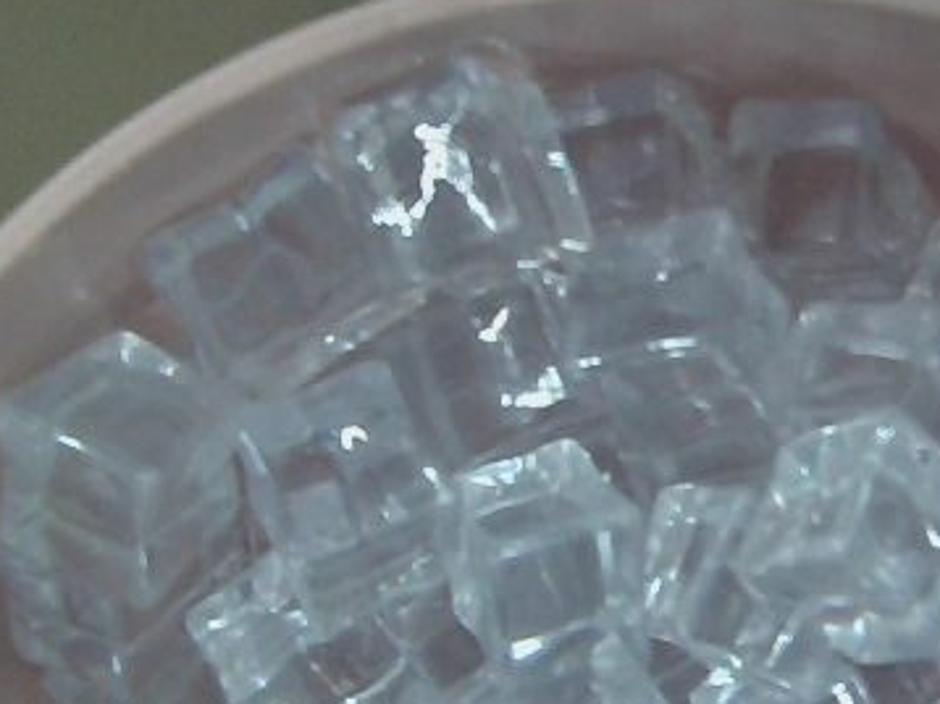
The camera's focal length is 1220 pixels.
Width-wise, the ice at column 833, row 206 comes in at 25 millimeters.
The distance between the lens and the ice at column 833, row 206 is 158 millimeters.
